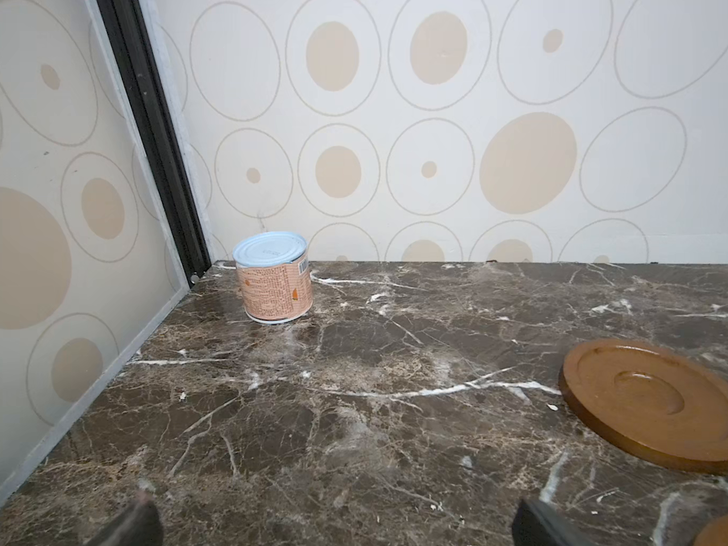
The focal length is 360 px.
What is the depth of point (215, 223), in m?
0.510
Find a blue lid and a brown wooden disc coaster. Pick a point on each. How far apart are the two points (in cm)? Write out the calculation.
Blue lid: pixel (270, 248), depth: about 36.0 cm
Brown wooden disc coaster: pixel (647, 397), depth: about 25.3 cm
Gap in the image plane: about 31.0 cm
Depth gap = 36.0 - 25.3 = 10.7 cm
Total distance = sqrt(gap in the image plane^2 + depth gap^2) = sqrt(31.0^2 + 10.7^2) = 32.8 cm
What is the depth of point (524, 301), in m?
0.368
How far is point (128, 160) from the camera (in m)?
0.415
